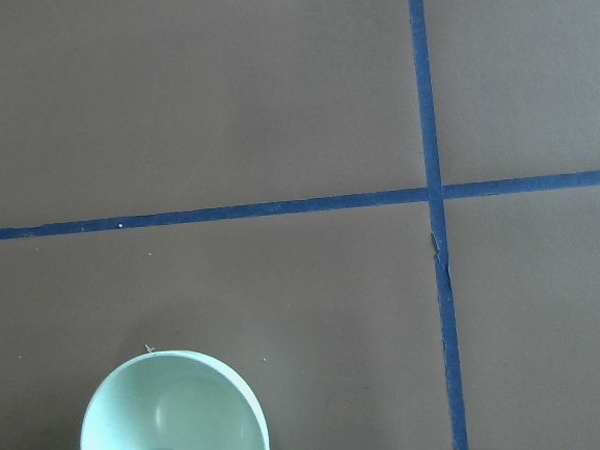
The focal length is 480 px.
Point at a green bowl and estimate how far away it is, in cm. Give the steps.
Location: (167, 400)
Opposite edges: (90, 400), (256, 400)
Span in pixels = 256 - 90 = 166 px
True span ≈ 11.8 cm
Distance = focal length * true span / span in pixels = 480 * 11.8 / 166 = 34.1 cm
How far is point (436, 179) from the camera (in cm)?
35.2
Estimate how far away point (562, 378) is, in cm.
33.0
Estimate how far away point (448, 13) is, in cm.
35.6
